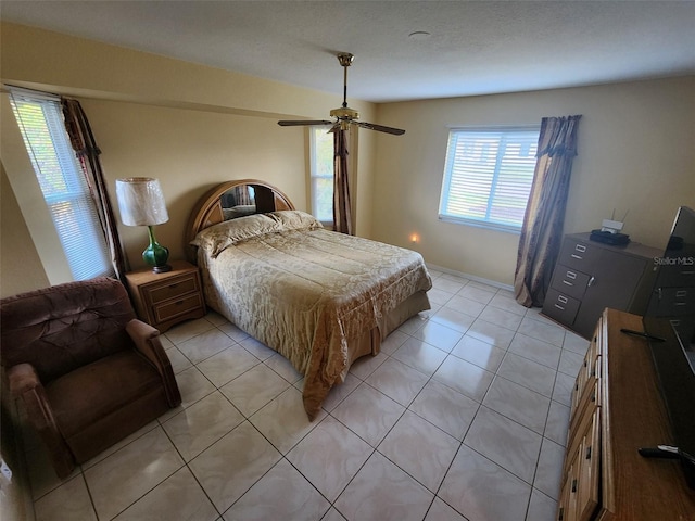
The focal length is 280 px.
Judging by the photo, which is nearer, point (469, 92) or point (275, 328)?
point (275, 328)

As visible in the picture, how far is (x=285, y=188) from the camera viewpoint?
374 centimetres

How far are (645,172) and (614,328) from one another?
1.95m

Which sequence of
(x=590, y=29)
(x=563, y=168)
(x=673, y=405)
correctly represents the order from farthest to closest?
(x=563, y=168) > (x=590, y=29) > (x=673, y=405)

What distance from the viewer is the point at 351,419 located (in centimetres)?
186

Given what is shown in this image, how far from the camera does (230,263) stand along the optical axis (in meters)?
2.58

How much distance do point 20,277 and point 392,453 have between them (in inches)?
98.9

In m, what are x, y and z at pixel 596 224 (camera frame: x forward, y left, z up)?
(2.88, -2.59, 0.38)

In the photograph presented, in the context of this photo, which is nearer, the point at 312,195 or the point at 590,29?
the point at 590,29

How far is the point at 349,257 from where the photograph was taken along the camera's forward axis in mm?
2660

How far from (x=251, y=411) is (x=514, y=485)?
162 cm

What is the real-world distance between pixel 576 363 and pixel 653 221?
60.4 inches

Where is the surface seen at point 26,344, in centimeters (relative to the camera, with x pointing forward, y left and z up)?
(153, 178, -47)

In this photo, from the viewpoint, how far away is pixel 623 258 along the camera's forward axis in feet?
7.86

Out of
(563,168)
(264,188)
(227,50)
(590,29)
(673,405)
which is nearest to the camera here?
(673,405)

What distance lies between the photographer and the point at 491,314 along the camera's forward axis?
10.3 feet

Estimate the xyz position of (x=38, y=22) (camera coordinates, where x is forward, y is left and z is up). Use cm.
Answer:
(153, 171, 132)

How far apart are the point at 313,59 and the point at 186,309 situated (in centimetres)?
250

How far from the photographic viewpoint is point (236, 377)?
217 centimetres

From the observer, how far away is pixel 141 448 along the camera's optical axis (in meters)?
1.64

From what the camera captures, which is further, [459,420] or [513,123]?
[513,123]

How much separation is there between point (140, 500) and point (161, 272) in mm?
1751

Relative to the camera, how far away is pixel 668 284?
130 centimetres
